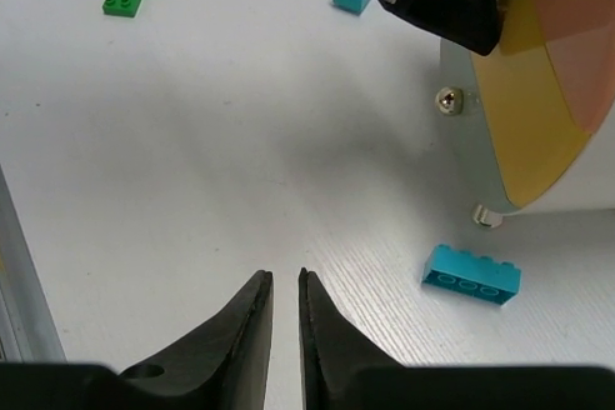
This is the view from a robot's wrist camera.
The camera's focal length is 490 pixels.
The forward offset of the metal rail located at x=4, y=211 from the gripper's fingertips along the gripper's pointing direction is 7.3 in.
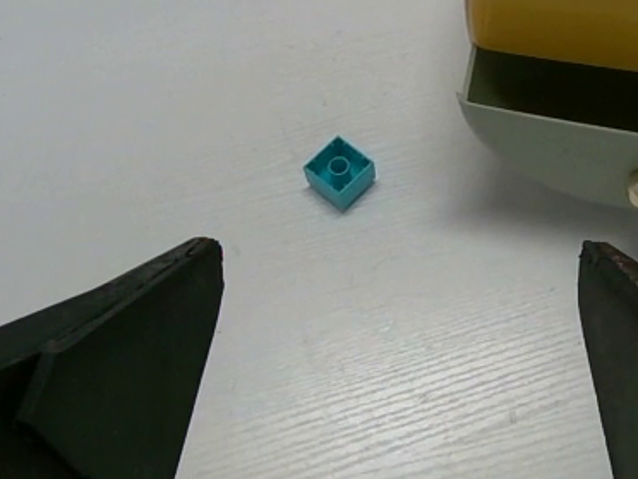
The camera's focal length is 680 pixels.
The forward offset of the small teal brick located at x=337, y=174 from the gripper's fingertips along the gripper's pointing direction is 7.2 in.
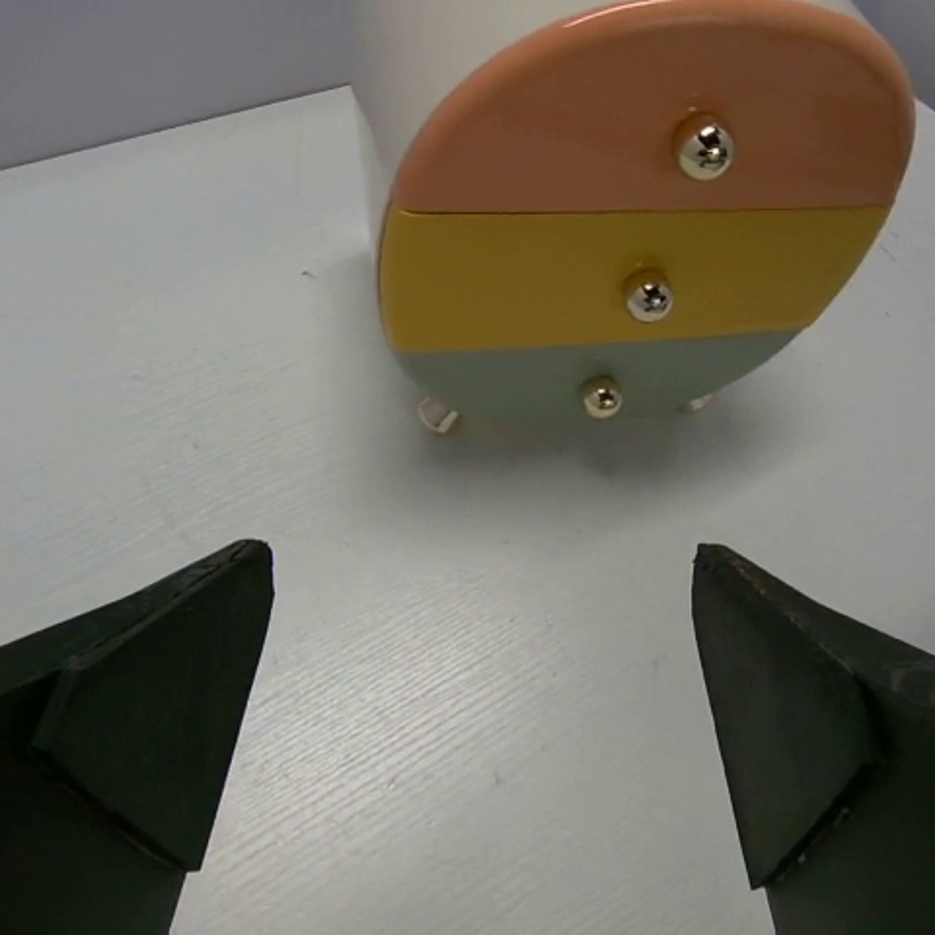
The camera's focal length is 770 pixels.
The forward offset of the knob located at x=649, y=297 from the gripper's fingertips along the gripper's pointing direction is 7.3 in.
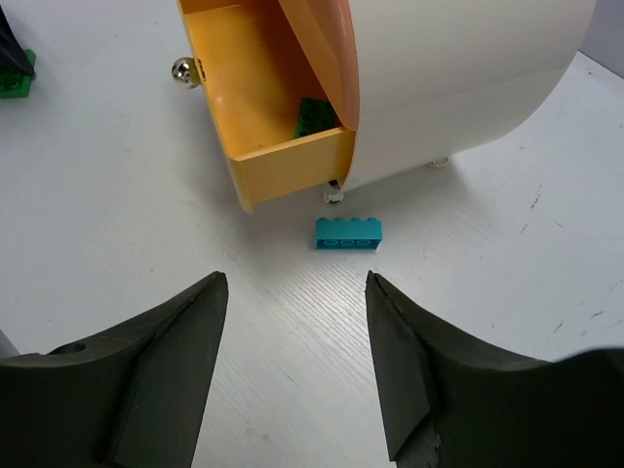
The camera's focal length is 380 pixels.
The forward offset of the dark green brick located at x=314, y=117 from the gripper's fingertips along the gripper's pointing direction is 7.5 in.
